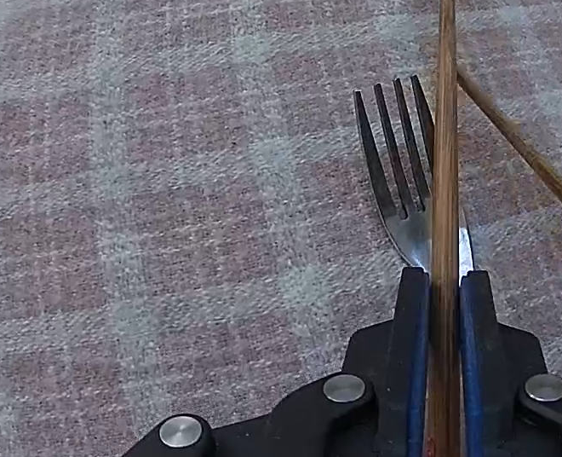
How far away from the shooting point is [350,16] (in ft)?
0.54

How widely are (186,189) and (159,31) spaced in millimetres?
56

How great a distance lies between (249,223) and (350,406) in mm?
73

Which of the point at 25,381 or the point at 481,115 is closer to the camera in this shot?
the point at 25,381

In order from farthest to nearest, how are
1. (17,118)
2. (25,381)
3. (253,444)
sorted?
(17,118) > (25,381) > (253,444)

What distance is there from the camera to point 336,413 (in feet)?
0.26

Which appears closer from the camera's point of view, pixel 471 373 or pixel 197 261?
pixel 471 373

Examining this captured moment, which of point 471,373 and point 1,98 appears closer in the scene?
point 471,373

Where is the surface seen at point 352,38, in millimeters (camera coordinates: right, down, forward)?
(22, -62, 163)

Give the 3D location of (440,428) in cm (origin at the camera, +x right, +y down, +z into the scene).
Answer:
(3.3, 4.6, 10.8)

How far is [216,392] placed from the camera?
13.2cm

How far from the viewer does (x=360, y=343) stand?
0.10 meters

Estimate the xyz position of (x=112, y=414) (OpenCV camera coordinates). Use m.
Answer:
(-0.047, 0.049, 0.129)

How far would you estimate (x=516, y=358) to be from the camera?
87 mm

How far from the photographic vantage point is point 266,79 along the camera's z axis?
0.518ft

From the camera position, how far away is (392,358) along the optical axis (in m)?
0.09

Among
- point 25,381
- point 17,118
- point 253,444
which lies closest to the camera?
point 253,444

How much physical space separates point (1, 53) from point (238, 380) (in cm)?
13.3

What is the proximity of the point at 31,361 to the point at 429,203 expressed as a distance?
0.403 ft

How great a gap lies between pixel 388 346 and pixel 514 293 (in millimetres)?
63

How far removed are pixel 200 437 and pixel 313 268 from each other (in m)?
0.07

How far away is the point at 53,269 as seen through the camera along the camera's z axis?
0.14m

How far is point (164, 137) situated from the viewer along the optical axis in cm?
15.2
